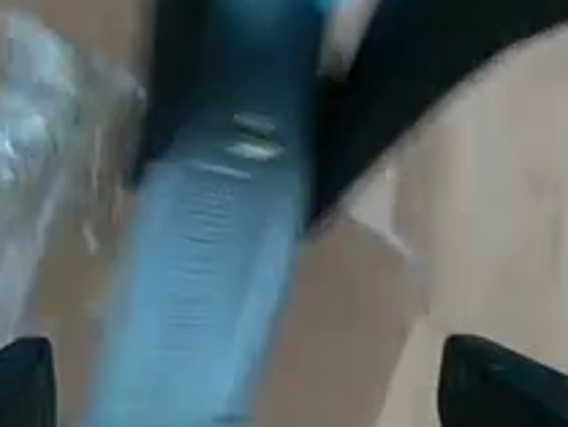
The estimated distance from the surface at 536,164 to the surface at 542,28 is 239 mm.
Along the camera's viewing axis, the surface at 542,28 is 163 mm out.
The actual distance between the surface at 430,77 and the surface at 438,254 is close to 206 mm.
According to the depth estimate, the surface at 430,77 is 168 mm from the camera.
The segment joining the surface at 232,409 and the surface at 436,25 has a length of 77 mm.
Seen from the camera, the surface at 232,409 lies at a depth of 151 mm.
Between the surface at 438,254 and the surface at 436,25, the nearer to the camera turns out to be the surface at 436,25.
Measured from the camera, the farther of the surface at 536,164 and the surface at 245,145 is the surface at 536,164.
